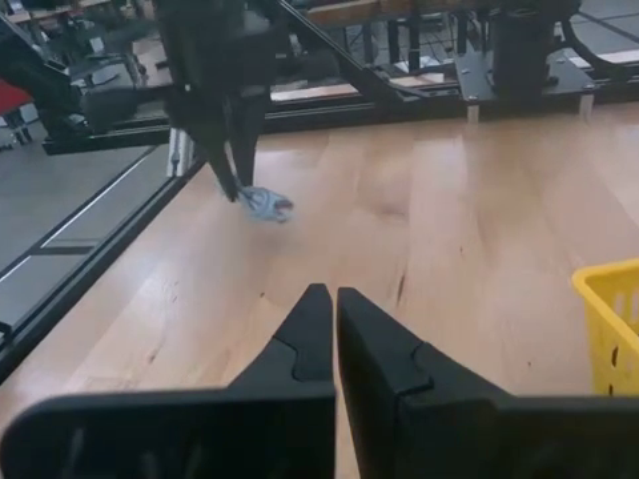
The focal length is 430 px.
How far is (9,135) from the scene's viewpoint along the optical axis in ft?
11.60

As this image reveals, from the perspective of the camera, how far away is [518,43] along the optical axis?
0.44 m

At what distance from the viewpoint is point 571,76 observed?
45.4 centimetres

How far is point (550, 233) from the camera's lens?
0.28 meters

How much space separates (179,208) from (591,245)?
33.3 cm

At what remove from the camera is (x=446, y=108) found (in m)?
0.48

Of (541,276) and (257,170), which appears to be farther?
(257,170)

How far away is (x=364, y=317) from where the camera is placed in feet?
0.28

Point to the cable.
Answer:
(268, 204)

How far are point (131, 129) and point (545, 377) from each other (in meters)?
0.57

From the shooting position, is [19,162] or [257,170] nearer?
[257,170]

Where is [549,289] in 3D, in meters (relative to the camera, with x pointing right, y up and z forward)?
(0.128, -0.028, 0.243)

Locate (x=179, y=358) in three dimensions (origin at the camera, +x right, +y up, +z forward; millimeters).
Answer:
(-80, -68, 243)

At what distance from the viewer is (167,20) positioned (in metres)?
0.27

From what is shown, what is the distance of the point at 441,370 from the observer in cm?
6.7

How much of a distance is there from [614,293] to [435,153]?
10.29 inches

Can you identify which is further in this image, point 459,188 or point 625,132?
point 625,132

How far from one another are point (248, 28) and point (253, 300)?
0.16 m
